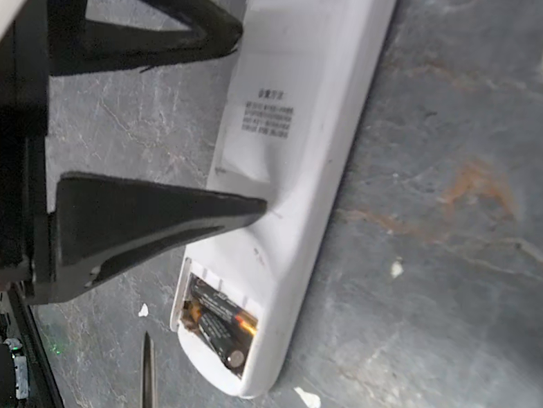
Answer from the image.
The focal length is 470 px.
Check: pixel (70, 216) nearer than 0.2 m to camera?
Yes

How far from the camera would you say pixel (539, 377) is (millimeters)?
Approximately 129 mm

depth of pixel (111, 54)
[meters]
Approximately 0.183 m

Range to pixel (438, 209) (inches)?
Approximately 5.9 in

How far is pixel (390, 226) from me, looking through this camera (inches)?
Approximately 6.2 in

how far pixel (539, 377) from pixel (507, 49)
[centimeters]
Approximately 7.7 cm

